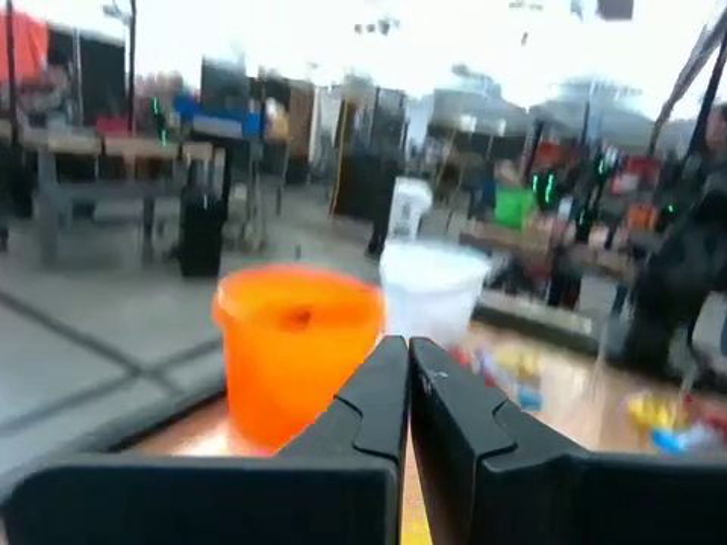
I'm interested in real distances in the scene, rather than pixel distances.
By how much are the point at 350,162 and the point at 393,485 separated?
5.16 meters

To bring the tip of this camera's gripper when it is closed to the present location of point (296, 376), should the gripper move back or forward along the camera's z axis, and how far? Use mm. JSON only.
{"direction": "forward", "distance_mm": 259}

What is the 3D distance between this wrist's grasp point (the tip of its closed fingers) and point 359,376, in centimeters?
2.9

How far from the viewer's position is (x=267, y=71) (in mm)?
5030

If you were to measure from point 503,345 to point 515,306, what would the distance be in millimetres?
175

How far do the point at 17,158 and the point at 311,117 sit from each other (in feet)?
8.56

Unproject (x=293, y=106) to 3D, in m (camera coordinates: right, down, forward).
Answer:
(-0.723, -1.706, 5.059)

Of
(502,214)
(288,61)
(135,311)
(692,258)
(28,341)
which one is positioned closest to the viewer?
(692,258)

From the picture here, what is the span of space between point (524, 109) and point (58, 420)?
4.16 metres

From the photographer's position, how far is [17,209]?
3.58 m

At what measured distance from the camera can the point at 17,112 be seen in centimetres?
346.7

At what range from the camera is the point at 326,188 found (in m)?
5.28

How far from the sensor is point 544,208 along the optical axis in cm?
234.7

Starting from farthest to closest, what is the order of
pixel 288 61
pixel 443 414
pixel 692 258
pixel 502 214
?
1. pixel 288 61
2. pixel 502 214
3. pixel 692 258
4. pixel 443 414

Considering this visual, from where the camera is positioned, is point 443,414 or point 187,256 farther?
point 187,256

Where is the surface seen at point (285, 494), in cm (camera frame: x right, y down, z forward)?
(-0.5, 1.6, 3.4)

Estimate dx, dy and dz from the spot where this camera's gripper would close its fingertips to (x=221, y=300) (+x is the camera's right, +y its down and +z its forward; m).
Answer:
(-0.126, 0.003, 0.289)

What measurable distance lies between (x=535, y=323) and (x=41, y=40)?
4.64 meters

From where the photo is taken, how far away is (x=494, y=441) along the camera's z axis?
0.06m

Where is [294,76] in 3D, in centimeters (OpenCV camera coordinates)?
(-70.3, -200.2, 501.8)

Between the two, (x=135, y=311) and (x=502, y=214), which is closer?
(x=502, y=214)

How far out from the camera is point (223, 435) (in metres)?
0.41

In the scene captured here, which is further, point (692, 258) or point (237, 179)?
point (237, 179)

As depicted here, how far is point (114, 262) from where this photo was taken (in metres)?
3.60

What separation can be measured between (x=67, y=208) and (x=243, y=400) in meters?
3.76

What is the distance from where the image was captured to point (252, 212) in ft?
17.08

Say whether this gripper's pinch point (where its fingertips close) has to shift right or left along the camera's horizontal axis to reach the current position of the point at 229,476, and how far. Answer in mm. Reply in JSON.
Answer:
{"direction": "left", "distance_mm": 20}
